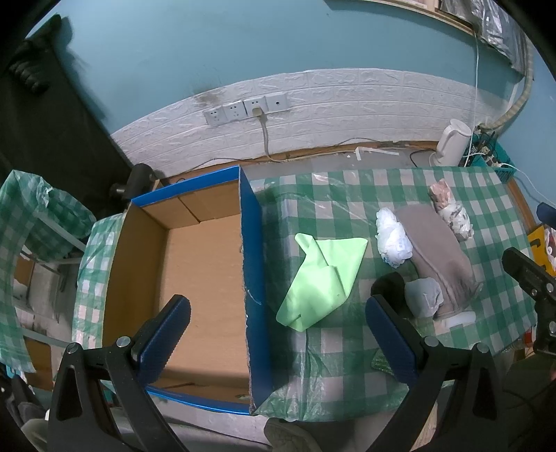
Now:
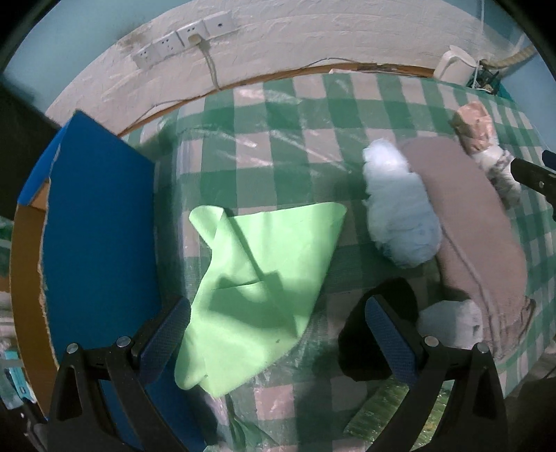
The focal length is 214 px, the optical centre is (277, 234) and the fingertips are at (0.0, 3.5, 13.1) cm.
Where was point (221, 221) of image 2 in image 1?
[312, 241]
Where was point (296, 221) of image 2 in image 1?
[344, 245]
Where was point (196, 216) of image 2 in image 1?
[298, 237]
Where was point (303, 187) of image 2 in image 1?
[348, 230]
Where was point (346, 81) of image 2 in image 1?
[370, 175]
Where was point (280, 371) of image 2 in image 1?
[336, 318]
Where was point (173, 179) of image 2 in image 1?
[279, 218]
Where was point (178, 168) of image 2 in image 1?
[283, 213]
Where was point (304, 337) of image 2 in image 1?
[348, 300]
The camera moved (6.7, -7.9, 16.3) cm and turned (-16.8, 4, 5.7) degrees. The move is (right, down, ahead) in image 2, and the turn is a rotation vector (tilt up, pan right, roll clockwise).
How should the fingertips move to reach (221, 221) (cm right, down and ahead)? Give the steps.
Match in image 1: (312, 241)
Lens distortion: small
Corrected for the turn = (312, 241) rotated by (16.8, -4, -5.7) degrees = (295, 174)
Shift in x = 295 - 221 = 74 px
Pixels from centre = 295 - 277 = 18 px
Depth = (focal length * move right - pixels from centre * move ahead) / shift = (214 * 6.7 - 18 * 16.3) / 74 = (1433.8 - 293.4) / 74 = 1140.4 / 74 = 15.4 cm
Right of the camera = (x - centre x) * depth / focal length = (221 - 277) * 15.4 / 214 = -4.0 cm
Down from the camera = (y - centre y) * depth / focal length = (221 - 234) * 15.4 / 214 = -0.9 cm
From the fingertips = (right, down, depth) - fingertips = (-4.0, -0.9, 15.4) - (0.0, 3.5, 13.1) = (-4.0, -4.4, 2.3) cm
Between the fingers? no
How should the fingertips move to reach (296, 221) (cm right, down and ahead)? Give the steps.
Match in image 1: (344, 245)
Lens distortion: small
Corrected for the turn = (344, 245) rotated by (16.8, -4, -5.7) degrees = (327, 176)
Shift in y = 176 - 221 = -45 px
Pixels from centre = 176 - 234 = -58 px
Depth = (focal length * move down - pixels from centre * move ahead) / shift = (214 * (-7.9) - (-58) * 16.3) / (-45) = (-1690.6 - (-945.4)) / (-45) = -745.2 / (-45) = 16.6 cm
Right of the camera = (x - centre x) * depth / focal length = (296 - 277) * 16.6 / 214 = 1.5 cm
Down from the camera = (y - centre y) * depth / focal length = (221 - 234) * 16.6 / 214 = -1.0 cm
From the fingertips = (right, down, depth) - fingertips = (1.5, -1.0, 16.6) - (0.0, 3.5, 13.1) = (1.5, -4.5, 3.5) cm
Between the fingers? no
